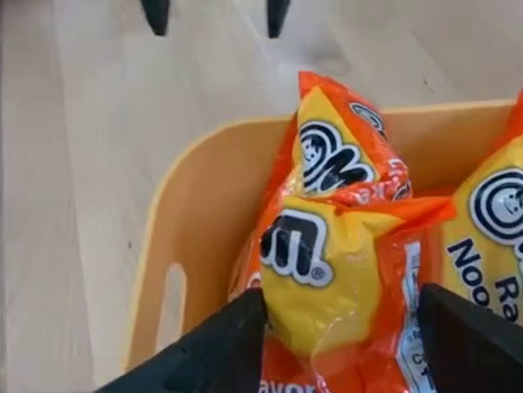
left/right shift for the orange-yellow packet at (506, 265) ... Right by 47 mm.
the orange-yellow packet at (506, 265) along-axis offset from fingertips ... 16 mm.
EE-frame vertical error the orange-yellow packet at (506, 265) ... Up by 4 mm.
